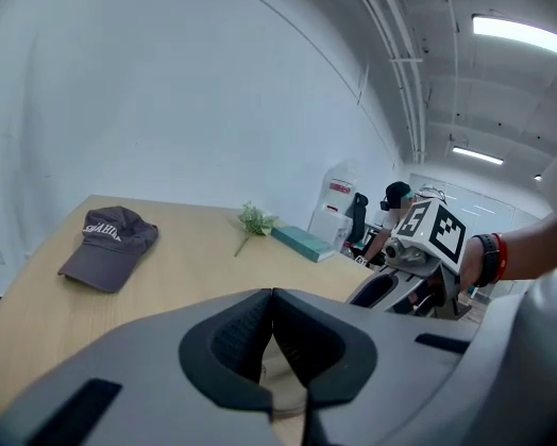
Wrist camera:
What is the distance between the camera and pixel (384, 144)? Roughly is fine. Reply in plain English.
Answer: Around 9 feet.
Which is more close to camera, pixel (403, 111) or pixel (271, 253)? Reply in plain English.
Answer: pixel (271, 253)
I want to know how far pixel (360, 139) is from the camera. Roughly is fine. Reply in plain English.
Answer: Looks like 6 feet.
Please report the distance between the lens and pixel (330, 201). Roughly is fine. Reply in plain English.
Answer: Maybe 5 feet.
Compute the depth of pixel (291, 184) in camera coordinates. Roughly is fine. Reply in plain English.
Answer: 4 feet.
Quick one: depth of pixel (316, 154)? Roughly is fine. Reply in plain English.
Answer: Looks like 5 feet.
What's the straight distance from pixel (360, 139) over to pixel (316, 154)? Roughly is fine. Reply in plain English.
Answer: ~3 feet
